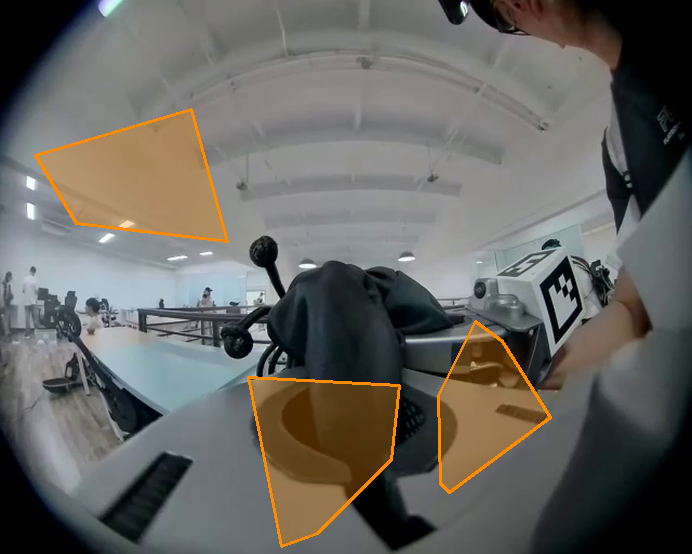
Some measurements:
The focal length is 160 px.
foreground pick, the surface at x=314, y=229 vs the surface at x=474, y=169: The surface at x=474, y=169.
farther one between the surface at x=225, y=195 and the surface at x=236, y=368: The surface at x=225, y=195.
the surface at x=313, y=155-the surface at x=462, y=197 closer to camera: The surface at x=313, y=155.
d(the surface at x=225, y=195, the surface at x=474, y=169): 5.72 m.
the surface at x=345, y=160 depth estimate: 2.90 m.
